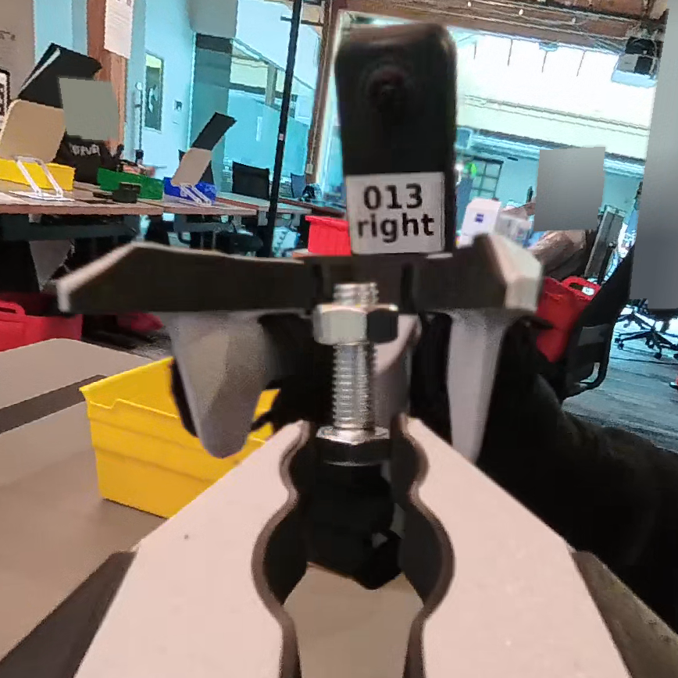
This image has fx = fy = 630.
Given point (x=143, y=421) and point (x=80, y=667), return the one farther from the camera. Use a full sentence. Ranking point (x=143, y=421) and point (x=80, y=667) by depth, the farther comes out as point (x=143, y=421).
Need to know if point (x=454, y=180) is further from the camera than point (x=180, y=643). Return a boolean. true
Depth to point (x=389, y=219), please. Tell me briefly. The depth at point (x=389, y=219) is 27.5 centimetres.
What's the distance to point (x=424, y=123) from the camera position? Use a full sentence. The distance from the camera to point (x=424, y=123) comes out to 26.0 centimetres.
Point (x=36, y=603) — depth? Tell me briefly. The camera sees point (x=36, y=603) at a depth of 40.3 centimetres.
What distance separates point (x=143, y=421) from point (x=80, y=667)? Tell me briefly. Going straight from point (x=143, y=421) to point (x=80, y=667) covers 46.1 centimetres.
